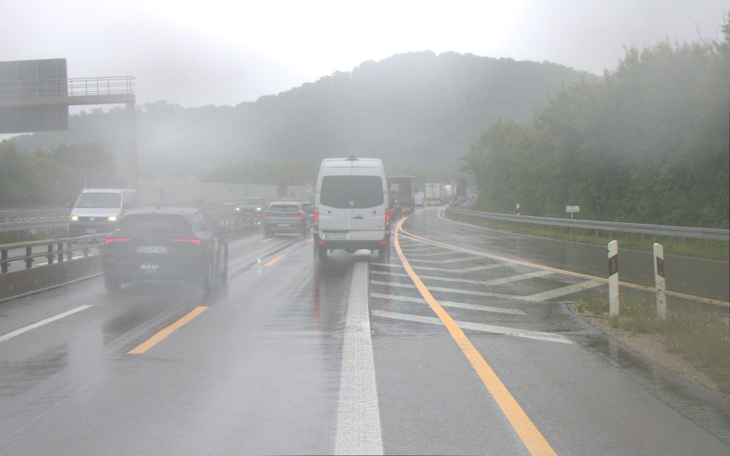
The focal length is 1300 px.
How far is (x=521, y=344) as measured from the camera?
46.6 ft

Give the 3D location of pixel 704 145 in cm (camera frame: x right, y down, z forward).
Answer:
(1251, -283, 4768)

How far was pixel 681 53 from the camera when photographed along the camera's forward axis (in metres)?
50.1

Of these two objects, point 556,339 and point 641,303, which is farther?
point 641,303

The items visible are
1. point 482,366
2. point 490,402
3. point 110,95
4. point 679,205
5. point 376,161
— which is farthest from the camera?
point 110,95

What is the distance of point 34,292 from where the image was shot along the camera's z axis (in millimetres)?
18886

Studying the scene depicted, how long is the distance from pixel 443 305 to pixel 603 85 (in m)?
41.0

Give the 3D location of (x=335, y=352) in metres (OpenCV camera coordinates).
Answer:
(-0.68, 3.17, 32.09)

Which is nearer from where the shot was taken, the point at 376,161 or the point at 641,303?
the point at 641,303

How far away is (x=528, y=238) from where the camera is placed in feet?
214

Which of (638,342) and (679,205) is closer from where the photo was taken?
(638,342)

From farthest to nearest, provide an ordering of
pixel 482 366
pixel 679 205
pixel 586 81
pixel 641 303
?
pixel 586 81 > pixel 679 205 > pixel 641 303 > pixel 482 366

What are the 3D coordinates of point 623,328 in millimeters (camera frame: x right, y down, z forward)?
(3219, 1288, 16081)

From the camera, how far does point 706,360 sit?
12623mm

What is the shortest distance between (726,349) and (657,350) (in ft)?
3.70

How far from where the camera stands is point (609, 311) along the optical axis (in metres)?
18.6

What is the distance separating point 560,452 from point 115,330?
1378 cm

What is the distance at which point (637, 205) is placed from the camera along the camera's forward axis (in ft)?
187

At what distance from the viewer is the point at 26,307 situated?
20.1m

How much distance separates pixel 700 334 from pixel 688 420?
189 inches

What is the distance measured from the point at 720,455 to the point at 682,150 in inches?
1762

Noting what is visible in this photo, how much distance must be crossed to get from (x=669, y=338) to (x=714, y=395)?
4.84m

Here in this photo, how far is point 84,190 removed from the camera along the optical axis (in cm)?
2170
